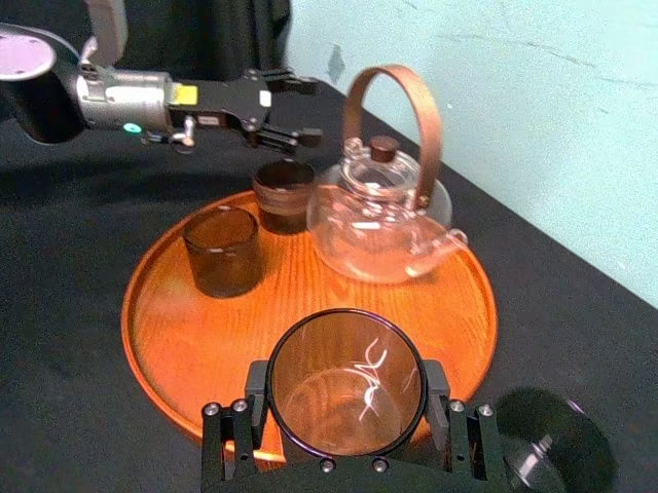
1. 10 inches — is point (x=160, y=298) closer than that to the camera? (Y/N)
N
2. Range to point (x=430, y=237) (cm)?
35.6 centimeters
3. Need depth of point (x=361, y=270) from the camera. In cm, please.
37.8 centimeters
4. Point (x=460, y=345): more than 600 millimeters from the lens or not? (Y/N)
N
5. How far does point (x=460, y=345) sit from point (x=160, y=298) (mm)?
270 millimeters
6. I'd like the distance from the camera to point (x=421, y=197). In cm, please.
33.3 centimeters
